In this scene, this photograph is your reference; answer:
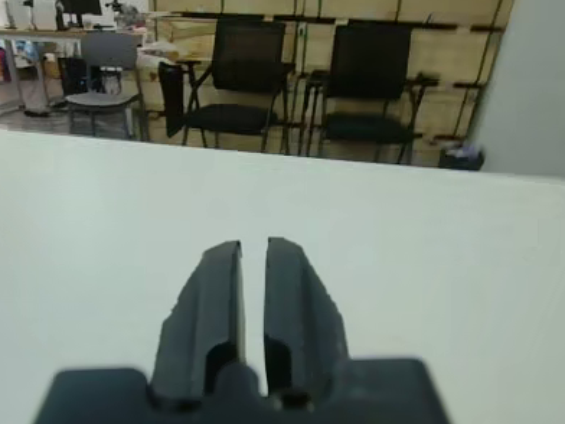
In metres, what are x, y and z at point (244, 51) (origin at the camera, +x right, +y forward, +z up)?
(-0.202, 2.334, 0.826)

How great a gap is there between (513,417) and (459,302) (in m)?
0.11

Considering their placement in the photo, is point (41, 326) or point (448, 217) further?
point (448, 217)

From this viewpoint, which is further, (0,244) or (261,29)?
(261,29)

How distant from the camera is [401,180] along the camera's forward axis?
56.7 centimetres

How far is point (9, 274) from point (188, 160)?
30.7 cm

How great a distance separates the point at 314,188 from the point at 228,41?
2037 mm

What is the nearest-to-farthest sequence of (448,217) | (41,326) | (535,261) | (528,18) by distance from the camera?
(41,326) < (535,261) < (448,217) < (528,18)

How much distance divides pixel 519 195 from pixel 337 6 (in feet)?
7.43

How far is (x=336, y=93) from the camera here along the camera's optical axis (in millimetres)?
2363

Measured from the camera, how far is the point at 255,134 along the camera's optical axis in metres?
2.14

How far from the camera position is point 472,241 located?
42.2 centimetres

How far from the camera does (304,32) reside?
255.8 centimetres

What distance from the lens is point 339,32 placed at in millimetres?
2315

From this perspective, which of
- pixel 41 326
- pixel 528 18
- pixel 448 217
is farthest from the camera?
pixel 528 18

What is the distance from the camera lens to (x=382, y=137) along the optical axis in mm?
2103

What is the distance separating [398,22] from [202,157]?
7.379 feet

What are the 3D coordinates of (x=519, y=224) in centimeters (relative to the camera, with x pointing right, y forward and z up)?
(24.9, 47.1, -1.4)

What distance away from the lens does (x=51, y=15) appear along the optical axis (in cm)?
329.2

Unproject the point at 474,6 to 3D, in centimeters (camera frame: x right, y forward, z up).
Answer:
(97.9, 240.4, 104.0)

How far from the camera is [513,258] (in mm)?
397

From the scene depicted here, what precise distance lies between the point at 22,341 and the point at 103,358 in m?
0.05

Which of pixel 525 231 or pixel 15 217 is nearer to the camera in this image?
pixel 15 217
